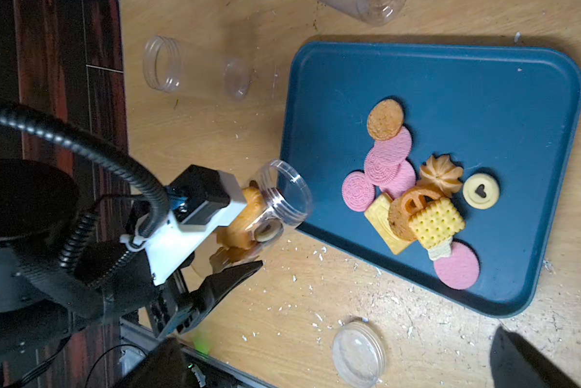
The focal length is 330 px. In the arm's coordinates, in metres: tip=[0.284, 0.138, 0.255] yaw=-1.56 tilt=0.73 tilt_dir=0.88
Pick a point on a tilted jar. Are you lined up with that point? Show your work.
Tilted jar: at (283, 201)
Where the gripper would land if lowered straight down: (489, 224)
Error right in the image ≈ -0.158 m
Error up in the image ≈ 0.018 m
Image right, in the arm's axes = (cos(yaw), sin(yaw)) = (cos(-1.56), sin(-1.56)) = (0.011, -1.000)
Image up, in the arm's axes = (-sin(yaw), cos(yaw)) = (1.000, 0.011)
Move = error right × image right + error up × image up = -0.158 × (0.011, -1.000) + 0.018 × (1.000, 0.011) = (0.016, 0.158) m
Goal = tip + move = (0.284, 0.138) + (0.016, 0.158) = (0.300, 0.296) m
Distance to move = √(0.016² + 0.158²) = 0.159 m
Lined up (within 0.02 m)? 0.159 ≥ 0.02, so no
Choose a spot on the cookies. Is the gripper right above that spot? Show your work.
Cookies: at (412, 191)
Where the gripper would land if lowered straight down: (489, 224)
Error right in the image ≈ -0.064 m
Error up in the image ≈ 0.026 m
Image right, in the arm's axes = (cos(yaw), sin(yaw)) = (cos(-1.56), sin(-1.56)) = (0.011, -1.000)
Image up, in the arm's axes = (-sin(yaw), cos(yaw)) = (1.000, 0.011)
Move = error right × image right + error up × image up = -0.064 × (0.011, -1.000) + 0.026 × (1.000, 0.011) = (0.025, 0.064) m
Goal = tip + move = (0.284, 0.138) + (0.025, 0.064) = (0.309, 0.202) m
Distance to move = √(0.025² + 0.064²) = 0.069 m
Lined up (within 0.02 m)? 0.069 ≥ 0.02, so no
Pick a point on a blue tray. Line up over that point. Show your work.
Blue tray: at (492, 90)
Where the gripper would land if lowered straight down: (489, 224)
Error right in the image ≈ 0.002 m
Error up in the image ≈ 0.112 m
Image right, in the arm's axes = (cos(yaw), sin(yaw)) = (cos(-1.56), sin(-1.56)) = (0.011, -1.000)
Image up, in the arm's axes = (-sin(yaw), cos(yaw)) = (1.000, 0.011)
Move = error right × image right + error up × image up = 0.002 × (0.011, -1.000) + 0.112 × (1.000, 0.011) = (0.112, -0.001) m
Goal = tip + move = (0.284, 0.138) + (0.112, -0.001) = (0.396, 0.137) m
Distance to move = √(0.112² + (-0.001)²) = 0.112 m
Lined up already (within 0.02 m)? 0.112 ≥ 0.02, so no
